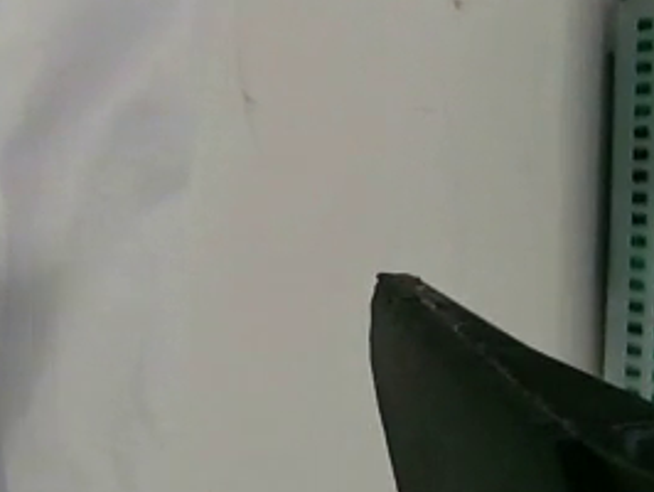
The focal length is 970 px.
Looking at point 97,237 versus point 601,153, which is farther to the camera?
point 601,153

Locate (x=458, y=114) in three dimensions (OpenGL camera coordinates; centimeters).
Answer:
(5.0, 5.2, -39.1)

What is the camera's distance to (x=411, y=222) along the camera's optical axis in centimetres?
37.0

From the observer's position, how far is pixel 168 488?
278 millimetres

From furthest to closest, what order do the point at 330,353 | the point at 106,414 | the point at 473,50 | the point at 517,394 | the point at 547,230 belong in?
the point at 547,230, the point at 473,50, the point at 330,353, the point at 106,414, the point at 517,394

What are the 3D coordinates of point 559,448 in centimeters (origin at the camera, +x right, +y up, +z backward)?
(1.9, -1.7, -8.9)

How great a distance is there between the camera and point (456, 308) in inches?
5.17

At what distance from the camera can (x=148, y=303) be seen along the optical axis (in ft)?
0.868

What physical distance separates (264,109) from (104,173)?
0.067 meters

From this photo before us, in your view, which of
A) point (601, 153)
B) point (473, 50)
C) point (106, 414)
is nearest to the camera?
point (106, 414)

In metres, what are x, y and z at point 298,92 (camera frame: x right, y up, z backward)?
(-0.009, 0.049, -0.311)

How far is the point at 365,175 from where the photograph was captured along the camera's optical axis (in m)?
0.344

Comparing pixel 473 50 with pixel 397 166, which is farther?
pixel 473 50

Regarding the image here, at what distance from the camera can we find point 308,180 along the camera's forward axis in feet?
1.044

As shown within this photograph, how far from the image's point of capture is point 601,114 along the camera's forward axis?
1.635 feet

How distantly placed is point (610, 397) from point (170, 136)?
184 mm

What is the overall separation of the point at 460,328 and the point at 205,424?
0.180m

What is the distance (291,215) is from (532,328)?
179 mm

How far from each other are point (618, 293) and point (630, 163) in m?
0.064

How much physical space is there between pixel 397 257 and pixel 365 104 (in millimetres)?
59

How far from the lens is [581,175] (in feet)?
1.590

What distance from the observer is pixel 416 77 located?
0.366 meters
